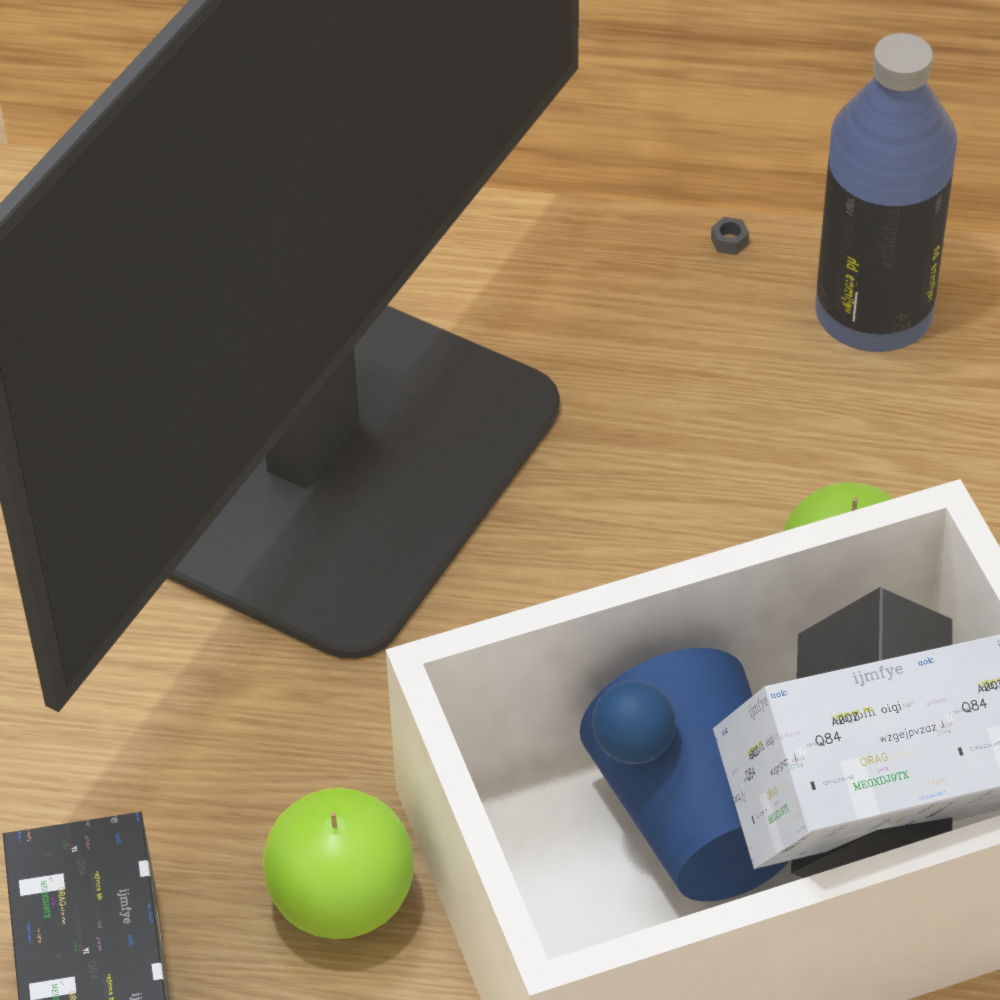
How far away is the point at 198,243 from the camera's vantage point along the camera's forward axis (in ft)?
4.823

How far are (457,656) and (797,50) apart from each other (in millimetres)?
548

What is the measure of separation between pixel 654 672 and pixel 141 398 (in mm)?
282

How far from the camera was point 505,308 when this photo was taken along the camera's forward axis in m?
1.818

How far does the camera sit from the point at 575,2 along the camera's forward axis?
1766 mm

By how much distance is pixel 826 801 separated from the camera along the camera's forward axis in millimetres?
1413

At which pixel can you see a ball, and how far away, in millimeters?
[634,722], 1499 millimeters

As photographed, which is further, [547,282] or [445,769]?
[547,282]

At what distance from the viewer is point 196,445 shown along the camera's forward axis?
61.20 inches

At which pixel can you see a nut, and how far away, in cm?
(732, 229), 184.8 cm

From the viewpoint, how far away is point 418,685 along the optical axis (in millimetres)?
1508

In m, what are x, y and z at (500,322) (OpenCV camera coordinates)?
(0.000, -0.101, 1.811)

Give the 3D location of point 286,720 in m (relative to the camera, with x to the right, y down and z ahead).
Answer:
(-0.110, 0.113, 1.642)

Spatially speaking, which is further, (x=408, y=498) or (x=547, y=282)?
(x=547, y=282)

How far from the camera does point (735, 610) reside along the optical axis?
1.574 m

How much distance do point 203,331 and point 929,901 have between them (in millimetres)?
431

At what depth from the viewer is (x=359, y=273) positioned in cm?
164.8

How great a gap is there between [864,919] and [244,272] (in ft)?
1.385

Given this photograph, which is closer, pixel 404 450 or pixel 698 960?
pixel 698 960
